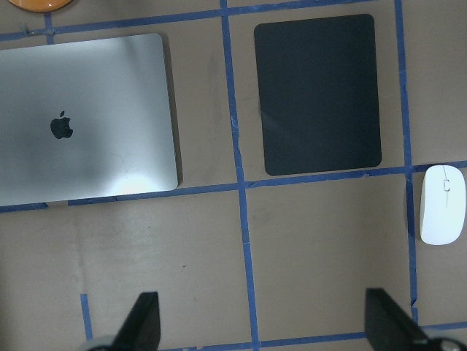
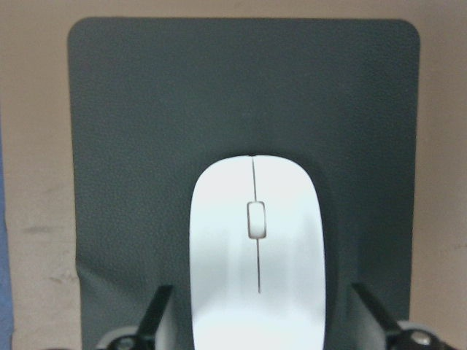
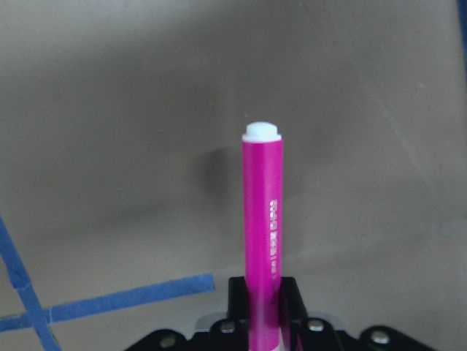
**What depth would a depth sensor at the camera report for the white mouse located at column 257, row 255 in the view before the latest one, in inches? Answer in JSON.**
{"result_in": 5.6}

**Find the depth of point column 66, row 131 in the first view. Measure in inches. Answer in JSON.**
{"result_in": 18.4}

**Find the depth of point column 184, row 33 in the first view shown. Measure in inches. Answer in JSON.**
{"result_in": 18.2}

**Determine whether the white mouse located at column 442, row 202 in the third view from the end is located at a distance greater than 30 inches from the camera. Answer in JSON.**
{"result": false}

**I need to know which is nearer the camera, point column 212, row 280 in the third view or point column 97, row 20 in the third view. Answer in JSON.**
{"result": "point column 97, row 20 in the third view"}

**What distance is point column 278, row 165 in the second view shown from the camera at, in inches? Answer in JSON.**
{"result_in": 5.9}

